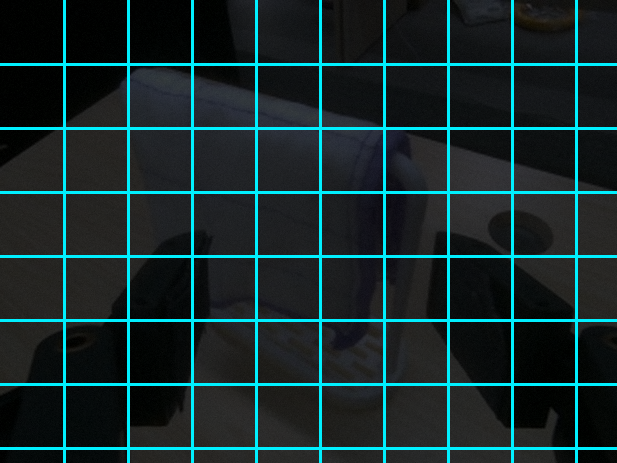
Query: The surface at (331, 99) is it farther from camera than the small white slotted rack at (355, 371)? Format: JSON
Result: {"answer": true}
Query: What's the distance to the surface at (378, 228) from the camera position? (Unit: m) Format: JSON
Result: {"answer_m": 0.16}
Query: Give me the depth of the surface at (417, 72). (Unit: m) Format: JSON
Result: {"answer_m": 1.70}
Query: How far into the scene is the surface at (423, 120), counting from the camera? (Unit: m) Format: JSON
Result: {"answer_m": 1.50}
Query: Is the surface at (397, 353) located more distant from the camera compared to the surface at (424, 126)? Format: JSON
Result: {"answer": false}
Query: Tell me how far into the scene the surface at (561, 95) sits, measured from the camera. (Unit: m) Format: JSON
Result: {"answer_m": 1.53}
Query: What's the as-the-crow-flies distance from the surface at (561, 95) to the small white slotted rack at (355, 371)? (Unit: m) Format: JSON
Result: {"answer_m": 1.61}
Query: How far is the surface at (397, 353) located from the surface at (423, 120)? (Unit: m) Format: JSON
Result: {"answer_m": 1.37}
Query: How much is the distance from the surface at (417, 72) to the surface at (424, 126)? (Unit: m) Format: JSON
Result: {"answer_m": 0.35}
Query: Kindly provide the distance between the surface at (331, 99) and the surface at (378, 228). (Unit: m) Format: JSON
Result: {"answer_m": 1.55}
